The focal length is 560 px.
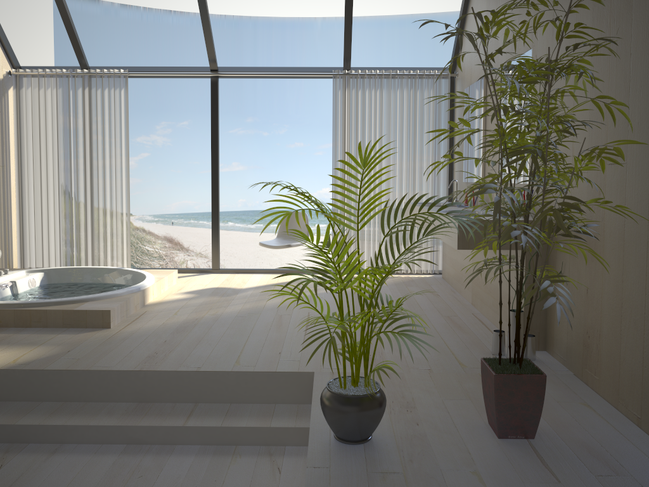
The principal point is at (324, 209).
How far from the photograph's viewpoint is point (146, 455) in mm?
2583

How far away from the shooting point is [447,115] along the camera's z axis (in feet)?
18.7

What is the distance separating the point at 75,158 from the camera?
5791 mm

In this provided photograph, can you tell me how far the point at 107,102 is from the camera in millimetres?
5759

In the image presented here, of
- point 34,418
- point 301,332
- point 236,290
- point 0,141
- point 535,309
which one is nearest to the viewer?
point 34,418

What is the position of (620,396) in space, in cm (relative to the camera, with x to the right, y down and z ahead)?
(130, 82, 246)

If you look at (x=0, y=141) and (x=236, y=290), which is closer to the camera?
(x=236, y=290)

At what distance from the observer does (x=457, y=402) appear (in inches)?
100

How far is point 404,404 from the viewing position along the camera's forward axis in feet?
8.26

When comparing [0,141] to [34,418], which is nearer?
[34,418]

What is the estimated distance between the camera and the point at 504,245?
328 cm

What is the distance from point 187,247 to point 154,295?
11369 mm

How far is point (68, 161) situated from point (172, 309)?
8.11 feet

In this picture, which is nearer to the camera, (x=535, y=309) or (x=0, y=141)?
(x=535, y=309)

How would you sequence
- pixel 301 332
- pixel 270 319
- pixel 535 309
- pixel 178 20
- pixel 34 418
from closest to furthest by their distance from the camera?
pixel 34 418 → pixel 535 309 → pixel 301 332 → pixel 270 319 → pixel 178 20

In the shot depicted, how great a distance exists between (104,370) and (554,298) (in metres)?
2.26

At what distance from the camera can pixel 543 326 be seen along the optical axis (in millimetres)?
3304

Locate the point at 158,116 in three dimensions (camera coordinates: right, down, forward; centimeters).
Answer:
(-454, -253, 1530)

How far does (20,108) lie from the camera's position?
226 inches

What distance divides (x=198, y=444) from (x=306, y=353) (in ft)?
2.64

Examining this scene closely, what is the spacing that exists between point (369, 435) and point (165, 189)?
46.5ft

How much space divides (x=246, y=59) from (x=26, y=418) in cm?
1414

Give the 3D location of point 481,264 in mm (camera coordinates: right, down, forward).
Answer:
(1183, 409, 4233)
